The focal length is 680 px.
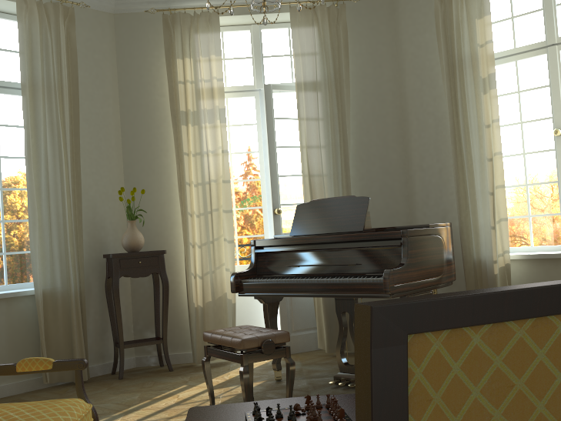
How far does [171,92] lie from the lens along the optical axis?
659 cm

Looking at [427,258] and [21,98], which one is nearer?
[427,258]

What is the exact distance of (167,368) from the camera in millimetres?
6478

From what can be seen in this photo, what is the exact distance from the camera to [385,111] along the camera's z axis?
683cm

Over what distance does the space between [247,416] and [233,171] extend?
185 inches

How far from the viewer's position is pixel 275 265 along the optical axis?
537 cm

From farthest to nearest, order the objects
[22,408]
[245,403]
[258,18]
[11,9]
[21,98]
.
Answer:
1. [258,18]
2. [11,9]
3. [21,98]
4. [245,403]
5. [22,408]

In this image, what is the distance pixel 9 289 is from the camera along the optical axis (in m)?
6.13

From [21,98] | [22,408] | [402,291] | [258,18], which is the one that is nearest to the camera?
[22,408]

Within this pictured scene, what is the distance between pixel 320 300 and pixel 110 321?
1979mm

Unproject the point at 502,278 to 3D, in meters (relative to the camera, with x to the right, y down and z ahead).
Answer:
(1.94, 0.59, 5.93)

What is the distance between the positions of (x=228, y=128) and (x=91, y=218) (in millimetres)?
1677

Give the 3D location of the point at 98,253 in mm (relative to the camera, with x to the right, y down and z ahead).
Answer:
(-1715, 407, 6467)

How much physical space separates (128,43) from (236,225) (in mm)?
2120

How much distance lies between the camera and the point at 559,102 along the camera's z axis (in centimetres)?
604

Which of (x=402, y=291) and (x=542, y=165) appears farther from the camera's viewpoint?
(x=542, y=165)

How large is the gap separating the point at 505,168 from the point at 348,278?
101 inches

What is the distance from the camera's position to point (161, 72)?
6.78 metres

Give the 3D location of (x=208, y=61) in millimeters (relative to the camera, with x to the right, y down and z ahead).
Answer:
(-693, -1447, 6620)

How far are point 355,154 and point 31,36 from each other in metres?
3.19

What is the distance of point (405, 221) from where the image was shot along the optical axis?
22.3 feet

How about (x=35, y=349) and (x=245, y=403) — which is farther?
(x=35, y=349)

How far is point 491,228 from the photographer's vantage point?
233 inches
